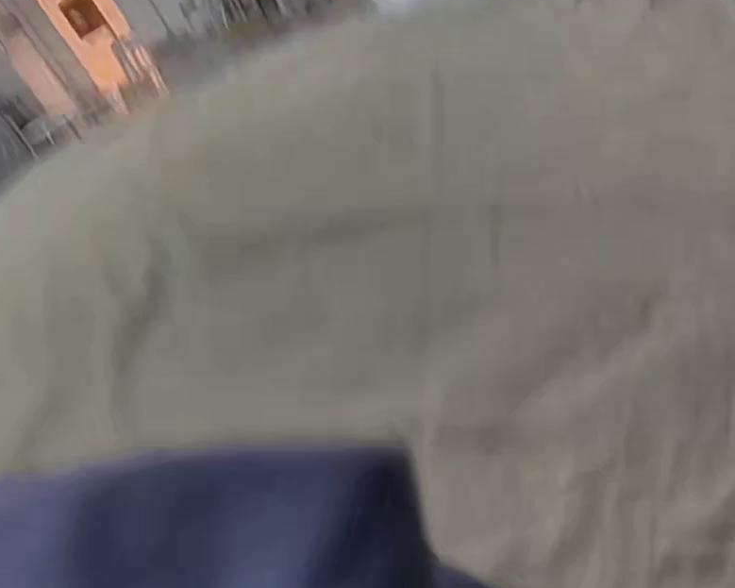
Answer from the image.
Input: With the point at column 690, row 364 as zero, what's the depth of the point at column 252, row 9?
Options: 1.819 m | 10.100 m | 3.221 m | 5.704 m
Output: 5.704 m
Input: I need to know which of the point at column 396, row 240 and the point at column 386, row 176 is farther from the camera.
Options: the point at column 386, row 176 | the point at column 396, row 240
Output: the point at column 386, row 176
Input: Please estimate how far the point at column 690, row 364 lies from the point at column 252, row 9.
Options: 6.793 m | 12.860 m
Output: 6.793 m
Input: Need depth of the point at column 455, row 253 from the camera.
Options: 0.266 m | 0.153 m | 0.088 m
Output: 0.266 m
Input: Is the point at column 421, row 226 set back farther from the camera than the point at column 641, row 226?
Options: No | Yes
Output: Yes
